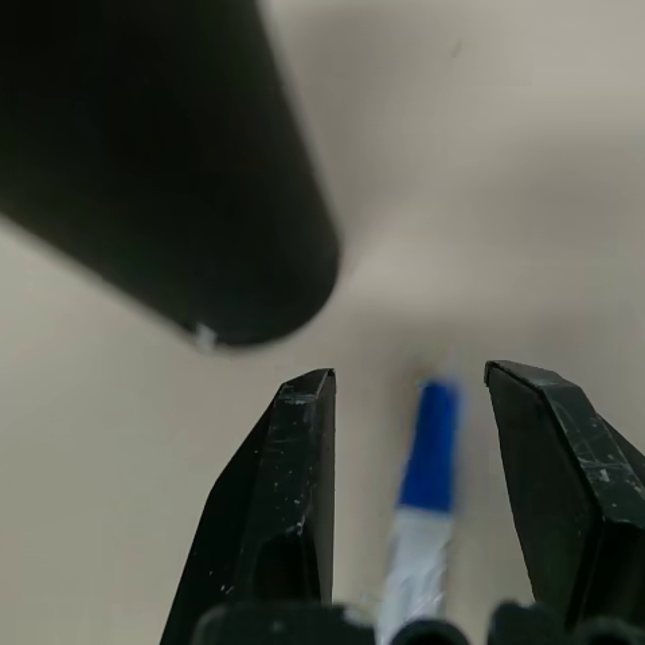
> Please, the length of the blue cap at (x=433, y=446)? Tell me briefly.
The span of the blue cap at (x=433, y=446) along its longest direction is 0.032 m.
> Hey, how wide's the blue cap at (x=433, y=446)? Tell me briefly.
In reality, the blue cap at (x=433, y=446) is 0.010 m wide.
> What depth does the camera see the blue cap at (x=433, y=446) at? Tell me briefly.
The camera is separated from the blue cap at (x=433, y=446) by 0.129 m.
